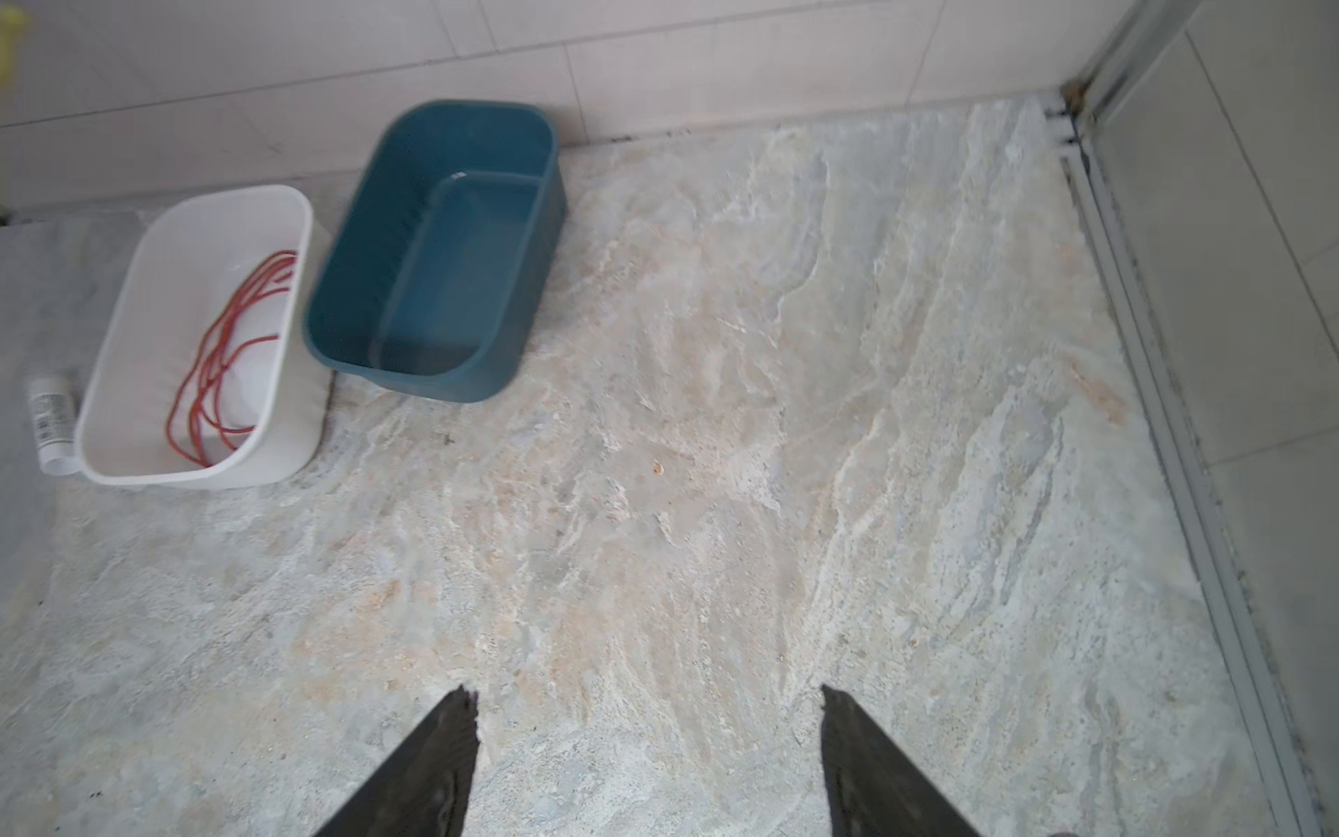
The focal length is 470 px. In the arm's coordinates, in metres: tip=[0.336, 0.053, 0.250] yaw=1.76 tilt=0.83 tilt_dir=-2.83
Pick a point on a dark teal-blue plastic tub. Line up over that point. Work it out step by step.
Dark teal-blue plastic tub: pixel (425, 298)
Where the gripper would land: (690, 663)
Offset right in the picture ≈ -0.226 m
Offset up in the picture ≈ 0.286 m
Picture right, in the arm's axes = (cos(yaw), sin(yaw)) = (cos(1.76), sin(1.76)) = (-0.188, 0.982)
Picture up, in the arm's axes = (-sin(yaw), cos(yaw)) = (-0.982, -0.188)
Move = offset right × picture right + offset up × picture up = -0.226 × (-0.188, 0.982) + 0.286 × (-0.982, -0.188) = (-0.238, -0.276) m
Target = tip + move = (0.336, 0.053) + (-0.238, -0.276) = (0.098, -0.223) m
Length of the move = √((-0.238)² + (-0.276)²) = 0.364 m
Already lined up (within 0.02 m)? 0.364 ≥ 0.02, so no
